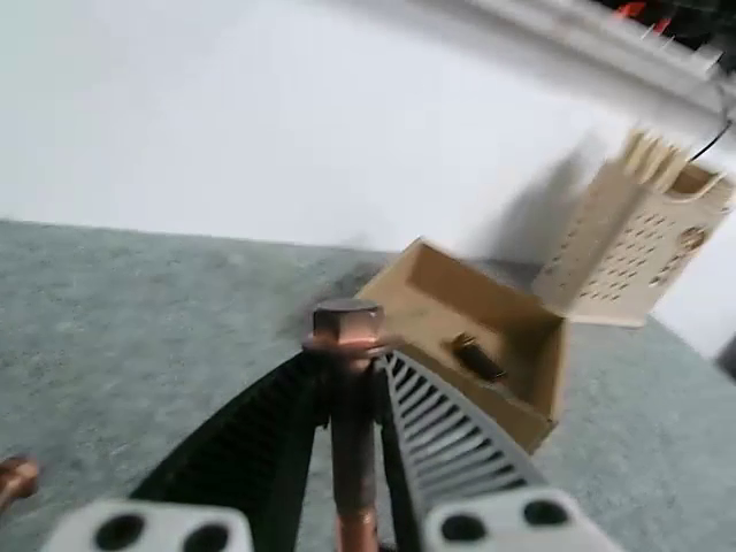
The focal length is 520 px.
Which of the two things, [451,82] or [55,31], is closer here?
[55,31]

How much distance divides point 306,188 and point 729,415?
0.460 m

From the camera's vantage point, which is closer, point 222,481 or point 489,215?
point 222,481

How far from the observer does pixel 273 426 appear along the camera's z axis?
98mm

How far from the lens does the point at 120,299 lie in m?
0.347

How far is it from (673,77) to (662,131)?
11.4 cm

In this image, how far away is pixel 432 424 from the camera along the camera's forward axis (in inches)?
3.62

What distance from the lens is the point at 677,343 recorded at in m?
0.607

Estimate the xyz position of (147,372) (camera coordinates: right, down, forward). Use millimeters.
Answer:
(-129, 57, 306)

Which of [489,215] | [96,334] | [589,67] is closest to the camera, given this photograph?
[96,334]

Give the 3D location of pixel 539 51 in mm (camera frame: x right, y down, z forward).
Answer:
(155, -202, 471)

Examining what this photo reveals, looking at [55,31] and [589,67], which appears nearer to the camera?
[55,31]

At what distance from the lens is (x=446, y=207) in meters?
0.540

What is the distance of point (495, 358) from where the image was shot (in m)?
0.443

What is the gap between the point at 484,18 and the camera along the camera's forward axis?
0.430 meters

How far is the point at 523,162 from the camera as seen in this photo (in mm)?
546

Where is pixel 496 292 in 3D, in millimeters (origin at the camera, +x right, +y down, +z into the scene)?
(114, 16, 464)

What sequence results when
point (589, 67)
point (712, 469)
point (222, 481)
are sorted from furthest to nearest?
point (589, 67), point (712, 469), point (222, 481)

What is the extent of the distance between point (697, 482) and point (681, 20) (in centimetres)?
43.4

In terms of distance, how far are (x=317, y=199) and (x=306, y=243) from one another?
4.6 cm

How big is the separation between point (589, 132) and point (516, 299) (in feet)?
0.741

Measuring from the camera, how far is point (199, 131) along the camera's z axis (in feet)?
1.284

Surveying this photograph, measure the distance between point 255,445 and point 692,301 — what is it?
957mm
